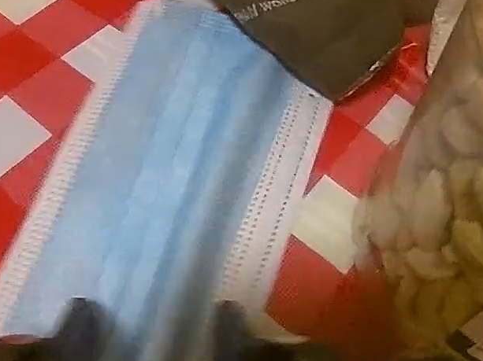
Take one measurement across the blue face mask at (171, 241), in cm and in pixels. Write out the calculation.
Actual size: about 8.0 cm
Edge pixels: (45, 183), (267, 286)
Apparent size = sqrt((267 - 45)^2 + (286 - 183)^2) = 245 px
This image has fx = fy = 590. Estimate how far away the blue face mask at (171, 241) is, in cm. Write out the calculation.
Distance = focal length * actual size / apparent size = 590 * 8.0 / 245 = 19.3 cm
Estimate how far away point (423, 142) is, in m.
0.135
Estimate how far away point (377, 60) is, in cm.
20.7
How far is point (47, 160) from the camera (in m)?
0.200
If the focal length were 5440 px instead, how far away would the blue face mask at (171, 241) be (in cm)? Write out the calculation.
Distance = focal length * actual size / apparent size = 5440 * 8.0 / 245 = 177.6 cm
